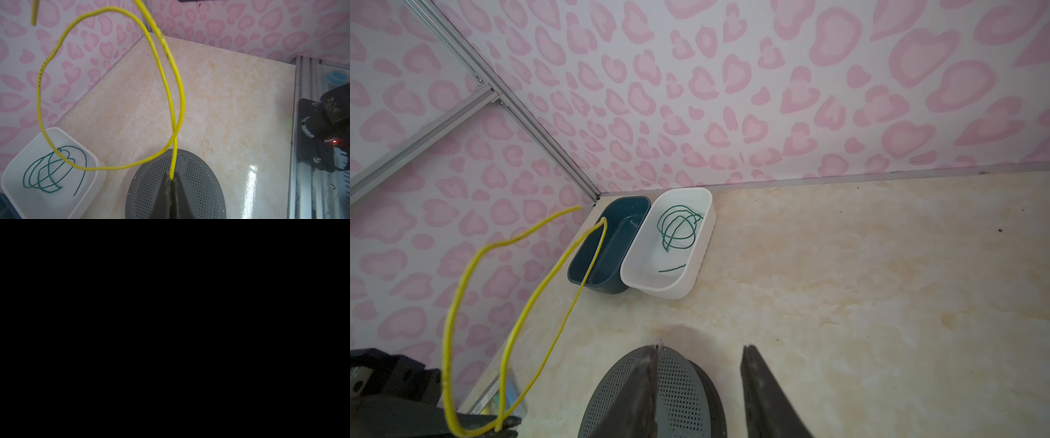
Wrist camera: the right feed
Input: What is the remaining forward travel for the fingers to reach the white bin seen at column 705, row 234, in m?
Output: 0.386
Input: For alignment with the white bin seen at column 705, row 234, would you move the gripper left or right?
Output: right
